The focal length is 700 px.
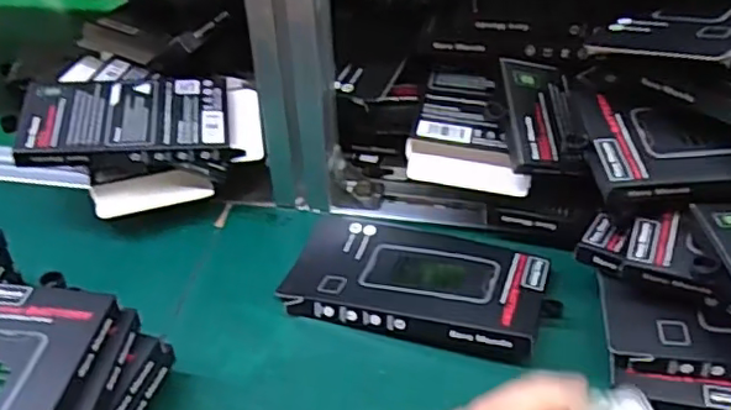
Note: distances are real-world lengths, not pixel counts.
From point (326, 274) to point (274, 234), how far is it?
0.061 metres

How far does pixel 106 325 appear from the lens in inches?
12.84

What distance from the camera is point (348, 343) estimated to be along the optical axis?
15.15 inches

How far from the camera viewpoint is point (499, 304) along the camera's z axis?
1.253 feet

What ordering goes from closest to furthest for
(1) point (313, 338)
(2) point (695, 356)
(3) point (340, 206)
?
1. (2) point (695, 356)
2. (1) point (313, 338)
3. (3) point (340, 206)

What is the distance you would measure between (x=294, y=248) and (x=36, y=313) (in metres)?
0.166

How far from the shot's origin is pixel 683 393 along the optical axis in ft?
1.131

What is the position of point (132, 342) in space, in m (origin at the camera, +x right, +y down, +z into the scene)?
(-0.113, 0.067, 0.340)

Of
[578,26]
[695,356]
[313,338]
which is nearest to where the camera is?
[695,356]

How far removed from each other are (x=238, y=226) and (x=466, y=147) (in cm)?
16.1

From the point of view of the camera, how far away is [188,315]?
410 millimetres

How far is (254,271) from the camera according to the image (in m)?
0.437

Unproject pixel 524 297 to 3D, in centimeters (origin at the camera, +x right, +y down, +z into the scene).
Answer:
(8.8, 5.1, 38.8)

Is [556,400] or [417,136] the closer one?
[556,400]

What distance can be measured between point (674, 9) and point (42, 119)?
42.1cm

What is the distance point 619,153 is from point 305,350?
200 millimetres

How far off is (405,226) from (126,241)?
18.3cm

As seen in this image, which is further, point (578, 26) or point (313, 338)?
point (578, 26)

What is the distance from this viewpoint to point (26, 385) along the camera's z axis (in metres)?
0.292

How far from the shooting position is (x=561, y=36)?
43.4 cm

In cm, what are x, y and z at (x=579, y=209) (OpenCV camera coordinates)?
(13.1, 0.3, 42.6)

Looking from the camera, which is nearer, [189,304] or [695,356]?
[695,356]

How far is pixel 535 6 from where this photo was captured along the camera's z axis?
1.481 ft
